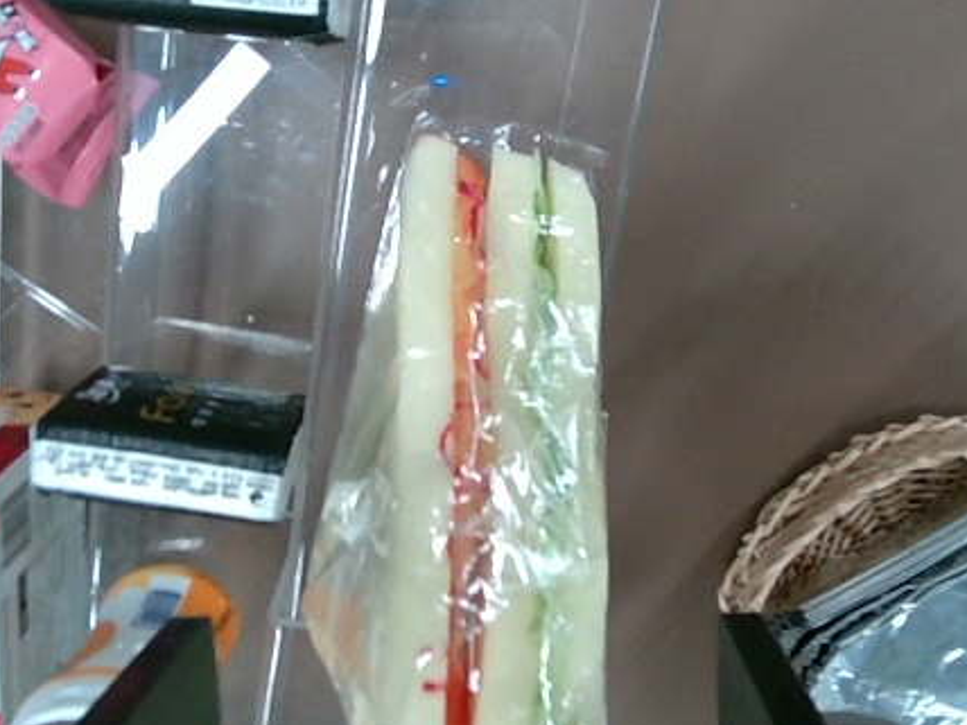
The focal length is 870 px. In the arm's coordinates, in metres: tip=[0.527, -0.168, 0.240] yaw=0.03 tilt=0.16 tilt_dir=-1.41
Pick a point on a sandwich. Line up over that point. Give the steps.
Sandwich: at (475, 527)
Spot straight below the gripper: (478, 577)
Offset right in the image ~ -0.001 m
Offset up in the image ~ 0.006 m
Image right, in the arm's axes = (cos(yaw), sin(yaw)) = (cos(0.03), sin(0.03)) = (1.000, 0.030)
Image up, in the arm's axes = (-sin(yaw), cos(yaw)) = (-0.030, 1.000)
Move = offset right * image right + offset up * image up = -0.001 * (1.000, 0.030) + 0.006 * (-0.030, 1.000) = (-0.001, 0.006) m
Target = tip + move = (0.527, -0.168) + (-0.001, 0.006) = (0.526, -0.162) m
Length of the move = sqrt((-0.001)**2 + 0.006**2) = 0.006 m
Lined up before moving (within 0.02 m)? 0.006 < 0.02, so yes
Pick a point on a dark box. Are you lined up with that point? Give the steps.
Dark box: at (170, 443)
Spot straight below the gripper: (478, 577)
Offset right in the image ~ -0.095 m
Offset up in the image ~ -0.011 m (as if seen from straight overhead; perspective puts the point's pixel above the landing spot)
Image right, in the arm's axes = (cos(yaw), sin(yaw)) = (cos(0.03), sin(0.03)) = (1.000, 0.030)
Image up, in the arm's axes = (-sin(yaw), cos(yaw)) = (-0.030, 1.000)
Move = offset right * image right + offset up * image up = -0.095 * (1.000, 0.030) + (-0.011) * (-0.030, 1.000) = (-0.095, -0.014) m
Target = tip + move = (0.527, -0.168) + (-0.095, -0.014) = (0.432, -0.182) m
Length of the move = sqrt((-0.095)**2 + (-0.014)**2) = 0.096 m
Lined up (within 0.02 m)? 0.096 >= 0.02, so no
